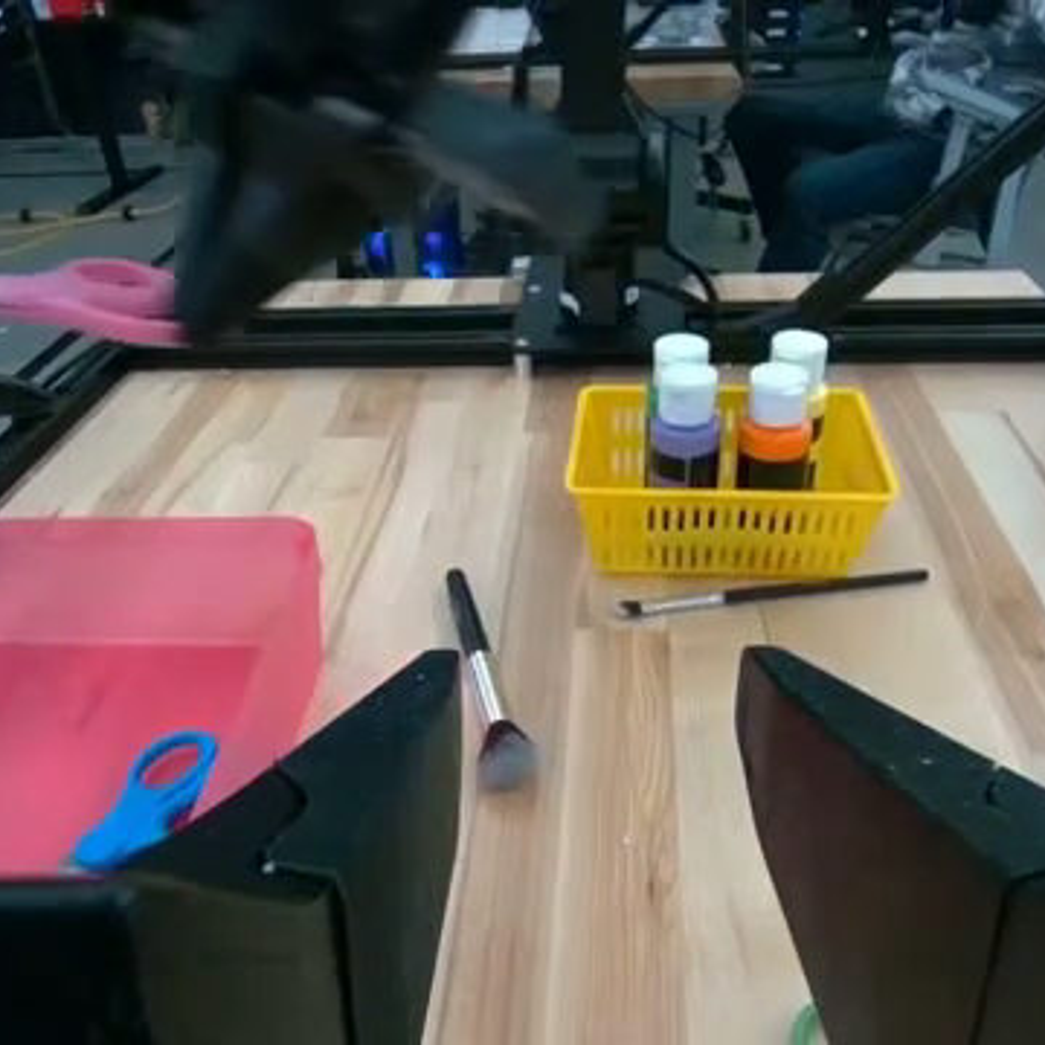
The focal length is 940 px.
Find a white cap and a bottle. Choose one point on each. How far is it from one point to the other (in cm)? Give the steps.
White cap: at (776, 378), depth: about 43.8 cm
Bottle: at (686, 425), depth: about 43.7 cm
Offset across the image: about 4.8 cm
Depth offset = 43.8 - 43.7 = 0.1 cm
Straight-line distance = sqrt(offset across the image^2 + depth offset^2) = sqrt(4.8^2 + 0.1^2) = 4.8 cm
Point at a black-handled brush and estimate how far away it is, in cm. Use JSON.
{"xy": [506, 756], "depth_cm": 36.5}
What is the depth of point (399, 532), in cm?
52.5
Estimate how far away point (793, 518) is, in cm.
43.8
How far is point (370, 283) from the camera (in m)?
0.842
